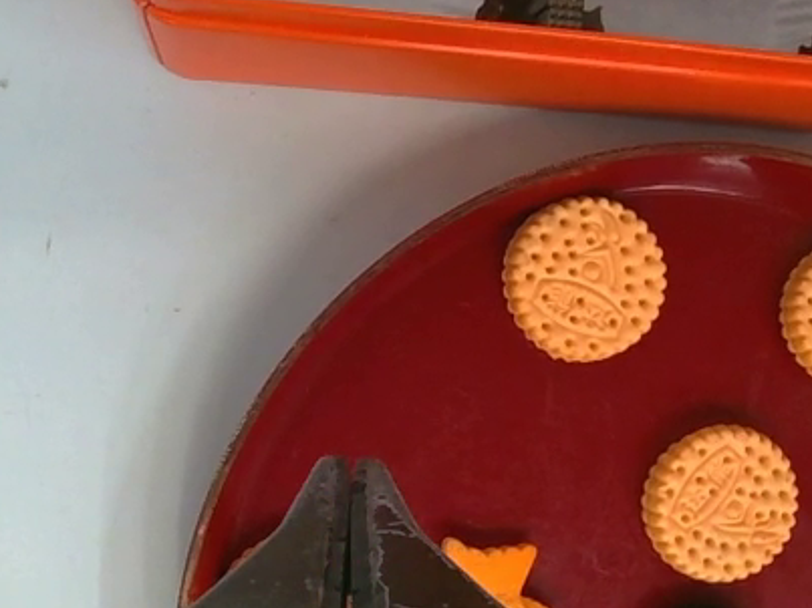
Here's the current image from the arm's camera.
1. If you stood in front of the camera, facing it, which way, right or left, would you turn your head to look straight at the round cookie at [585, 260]?
left
2. Laying a cloth over one half of the frame, left or right, which half leaves the round cookie covered?
right
